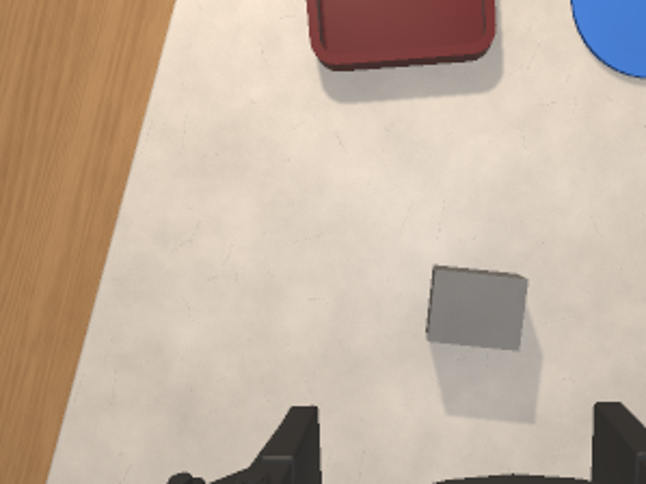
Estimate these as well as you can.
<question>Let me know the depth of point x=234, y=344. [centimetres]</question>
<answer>35.9</answer>
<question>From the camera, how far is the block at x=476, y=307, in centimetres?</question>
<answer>29.9</answer>
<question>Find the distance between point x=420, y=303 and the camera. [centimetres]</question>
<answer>33.8</answer>
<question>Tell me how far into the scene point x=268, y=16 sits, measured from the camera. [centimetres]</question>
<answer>34.7</answer>
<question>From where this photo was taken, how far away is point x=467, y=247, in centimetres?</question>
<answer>33.2</answer>
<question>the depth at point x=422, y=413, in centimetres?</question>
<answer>34.0</answer>
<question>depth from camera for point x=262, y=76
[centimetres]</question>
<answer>34.9</answer>
